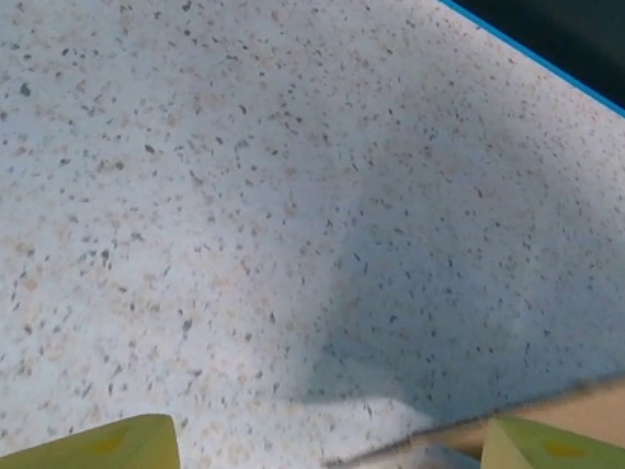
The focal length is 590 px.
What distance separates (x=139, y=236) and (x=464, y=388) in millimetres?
160

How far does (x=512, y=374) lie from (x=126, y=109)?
213 millimetres

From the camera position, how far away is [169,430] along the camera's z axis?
3.55 inches

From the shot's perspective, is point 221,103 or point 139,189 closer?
point 139,189

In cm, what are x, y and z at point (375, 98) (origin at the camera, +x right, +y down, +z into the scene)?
(3.0, -6.5, 27.9)

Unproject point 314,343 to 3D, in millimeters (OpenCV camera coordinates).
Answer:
(1, 43, 233)

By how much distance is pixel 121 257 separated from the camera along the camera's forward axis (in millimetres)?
201

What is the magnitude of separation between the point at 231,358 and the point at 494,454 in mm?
139

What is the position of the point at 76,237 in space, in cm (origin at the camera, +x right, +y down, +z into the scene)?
(-7.8, 0.1, 19.5)

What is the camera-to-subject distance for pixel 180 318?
0.679 feet

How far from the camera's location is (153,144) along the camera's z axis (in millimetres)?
216

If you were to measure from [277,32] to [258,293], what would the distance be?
11.6cm

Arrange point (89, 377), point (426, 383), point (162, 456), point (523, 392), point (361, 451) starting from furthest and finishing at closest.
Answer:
point (523, 392)
point (426, 383)
point (361, 451)
point (89, 377)
point (162, 456)

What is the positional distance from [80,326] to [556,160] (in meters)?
0.28

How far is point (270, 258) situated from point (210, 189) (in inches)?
1.40

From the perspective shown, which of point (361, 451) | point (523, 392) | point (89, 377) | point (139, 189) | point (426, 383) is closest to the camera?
point (89, 377)

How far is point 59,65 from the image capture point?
0.671 feet

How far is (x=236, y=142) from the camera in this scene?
0.23 meters

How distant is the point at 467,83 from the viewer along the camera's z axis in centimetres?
31.8

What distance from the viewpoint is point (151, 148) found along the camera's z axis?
21.6 centimetres

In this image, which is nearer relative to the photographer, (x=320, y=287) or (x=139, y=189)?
(x=139, y=189)

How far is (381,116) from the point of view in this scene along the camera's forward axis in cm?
27.9

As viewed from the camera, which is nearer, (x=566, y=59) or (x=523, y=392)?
(x=523, y=392)
